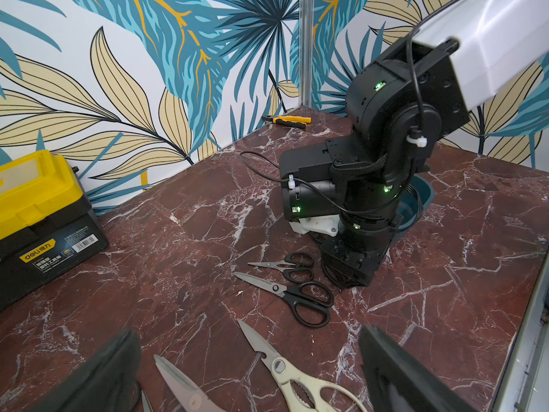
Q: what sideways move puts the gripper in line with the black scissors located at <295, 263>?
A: 8.3 cm to the right.
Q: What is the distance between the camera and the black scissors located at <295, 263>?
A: 40.8 cm.
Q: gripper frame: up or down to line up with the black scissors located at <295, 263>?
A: Down.
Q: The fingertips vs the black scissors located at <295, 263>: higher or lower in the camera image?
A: Lower.
